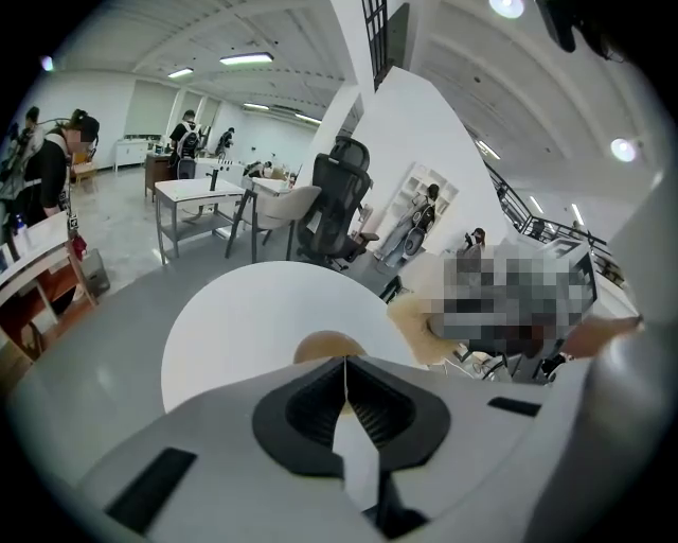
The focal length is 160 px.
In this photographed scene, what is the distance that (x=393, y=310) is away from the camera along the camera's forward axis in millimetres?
168

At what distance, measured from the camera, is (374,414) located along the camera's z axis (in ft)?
0.243

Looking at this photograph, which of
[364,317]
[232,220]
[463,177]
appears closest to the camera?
[364,317]

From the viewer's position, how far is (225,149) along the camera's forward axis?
11.456 ft

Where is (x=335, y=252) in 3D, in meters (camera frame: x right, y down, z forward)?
(-0.046, -0.158, 1.144)

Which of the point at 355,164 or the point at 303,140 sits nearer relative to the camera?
the point at 355,164

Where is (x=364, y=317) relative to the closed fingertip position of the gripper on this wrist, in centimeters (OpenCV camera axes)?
(4.9, 5.1, 27.0)

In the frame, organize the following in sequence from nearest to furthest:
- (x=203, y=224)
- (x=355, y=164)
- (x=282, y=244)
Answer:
(x=355, y=164) < (x=203, y=224) < (x=282, y=244)

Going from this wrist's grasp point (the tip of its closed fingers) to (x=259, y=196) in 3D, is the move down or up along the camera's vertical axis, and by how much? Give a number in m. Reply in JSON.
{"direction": "up", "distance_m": 0.529}

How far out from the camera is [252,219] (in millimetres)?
931

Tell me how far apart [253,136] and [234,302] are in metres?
6.607

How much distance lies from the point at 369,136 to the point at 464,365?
3.927 metres

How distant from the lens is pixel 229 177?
326.1 centimetres

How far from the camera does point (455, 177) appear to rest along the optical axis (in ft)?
7.969

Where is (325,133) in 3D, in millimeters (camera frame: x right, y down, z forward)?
(-239, -2139, 1942)

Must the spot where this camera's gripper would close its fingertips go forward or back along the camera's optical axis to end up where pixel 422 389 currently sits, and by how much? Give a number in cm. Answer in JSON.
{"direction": "back", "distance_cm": 5.4}

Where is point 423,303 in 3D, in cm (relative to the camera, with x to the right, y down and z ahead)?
(8.6, 3.1, 15.6)

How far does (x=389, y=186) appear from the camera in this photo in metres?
2.753

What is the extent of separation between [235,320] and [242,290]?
7.2 centimetres

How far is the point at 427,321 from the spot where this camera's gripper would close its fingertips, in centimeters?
9.8

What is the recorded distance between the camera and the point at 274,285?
0.333m

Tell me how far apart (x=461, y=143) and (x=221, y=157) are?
5.400m

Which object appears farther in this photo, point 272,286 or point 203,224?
point 203,224

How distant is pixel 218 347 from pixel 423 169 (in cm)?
350.9

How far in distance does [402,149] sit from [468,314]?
3.437m

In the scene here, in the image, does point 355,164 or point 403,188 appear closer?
point 355,164

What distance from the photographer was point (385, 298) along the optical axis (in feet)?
2.797
